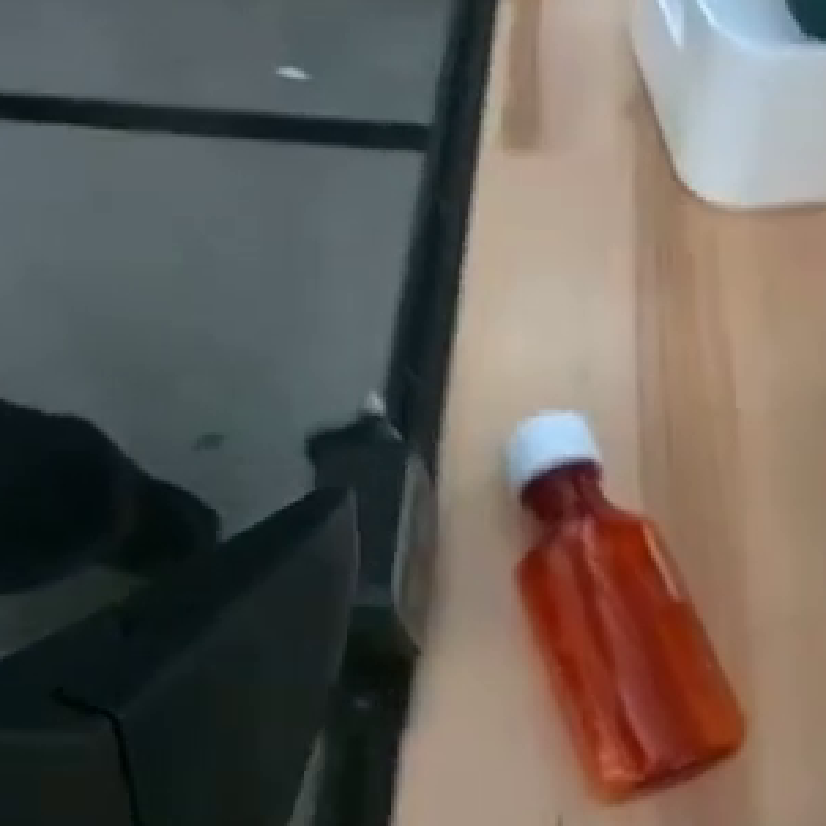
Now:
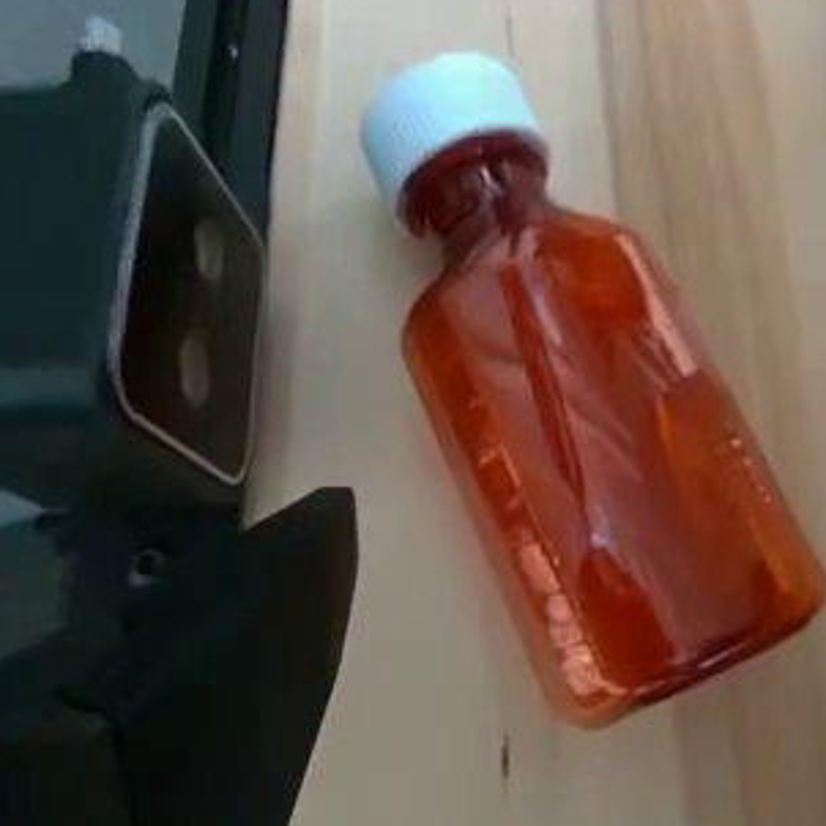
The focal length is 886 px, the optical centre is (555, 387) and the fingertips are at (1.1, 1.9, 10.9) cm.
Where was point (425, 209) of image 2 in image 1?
[533, 502]
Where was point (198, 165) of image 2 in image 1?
[423, 480]
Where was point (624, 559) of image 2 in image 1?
[634, 708]
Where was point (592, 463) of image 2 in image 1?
[620, 654]
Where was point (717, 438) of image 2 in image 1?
[690, 641]
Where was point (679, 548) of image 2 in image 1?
[664, 703]
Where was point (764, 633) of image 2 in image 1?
[712, 753]
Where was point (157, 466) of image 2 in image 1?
[397, 641]
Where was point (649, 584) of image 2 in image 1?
[647, 722]
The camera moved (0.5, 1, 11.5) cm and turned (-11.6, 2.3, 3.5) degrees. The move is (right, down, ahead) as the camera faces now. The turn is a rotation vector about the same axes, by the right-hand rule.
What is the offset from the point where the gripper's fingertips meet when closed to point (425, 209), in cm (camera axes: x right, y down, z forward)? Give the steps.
Match in image 1: (533, 502)
Lens distortion: small
With the camera's turn undone = (533, 502) rotated by (11.6, -2.3, -3.5) degrees = (499, 324)
Disparity in y = 324 − 209 = 115 px
Pixels from centre = 324 − 387 = -63 px
Depth = (focal length × move down − pixels from centre × move ahead) / disparity = (886 × 1 − (-63) × 11.5) / 115 = (886 − (-724.5)) / 115 = 1610.5 / 115 = 14.0 cm
Right of the camera = (x − centre x) × depth / focal length = (425 − 555) × 14.0 / 886 = -2.1 cm
Down from the camera = (y − centre y) × depth / focal length = (209 − 387) × 14.0 / 886 = -2.8 cm
From the fingertips = (right, down, depth) − fingertips = (-2.1, -2.8, 14.0) − (1.1, 1.9, 10.9) = (-3.2, -4.7, 3.1) cm
Is that point where the fingertips would close? no
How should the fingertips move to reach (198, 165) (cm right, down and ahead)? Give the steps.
Match in image 1: (423, 480)
Lens distortion: small
With the camera's turn undone = (423, 480) rotated by (11.6, -2.3, -3.5) degrees = (387, 309)
Disparity in x = 387 − 198 = 189 px
Pixels from centre = 387 − 555 = -168 px
Depth = (focal length × move right − pixels from centre × move ahead) / disparity = (886 × 0.5 − (-168) × 11.5) / 189 = (443 − (-1932)) / 189 = 2375 / 189 = 12.6 cm
Right of the camera = (x − centre x) × depth / focal length = (198 − 555) × 12.6 / 886 = -5.1 cm
Down from the camera = (y − centre y) × depth / focal length = (165 − 387) × 12.6 / 886 = -3.2 cm
From the fingertips = (right, down, depth) − fingertips = (-5.1, -3.2, 12.6) − (1.1, 1.9, 10.9) = (-6.2, -5.1, 1.7) cm
Is that point where the fingertips would close? no
